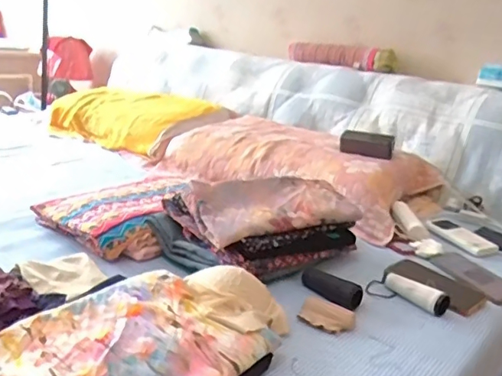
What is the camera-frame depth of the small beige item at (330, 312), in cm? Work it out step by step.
Edges: (301, 305), (353, 327)
Physical size across the view: about 8.4 cm
Apparent size = sqrt((353 - 301)^2 + (327 - 305)^2) = 56 px
Focal length: about 510 px
Depth = focal length * physical size / apparent size = 510 * 8.4 / 56 = 76.5 cm
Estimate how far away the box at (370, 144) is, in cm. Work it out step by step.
Edges: (339, 141), (393, 148)
Physical size across the view: about 13.6 cm
Apparent size = sqrt((393 - 339)^2 + (148 - 141)^2) = 54 px
Depth = focal length * physical size / apparent size = 510 * 13.6 / 54 = 128.4 cm
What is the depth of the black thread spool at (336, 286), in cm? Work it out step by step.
Edges: (302, 274), (361, 300)
Physical size across the view: about 10.7 cm
Apparent size = sqrt((361 - 302)^2 + (300 - 274)^2) = 64 px
Depth = focal length * physical size / apparent size = 510 * 10.7 / 64 = 85.3 cm
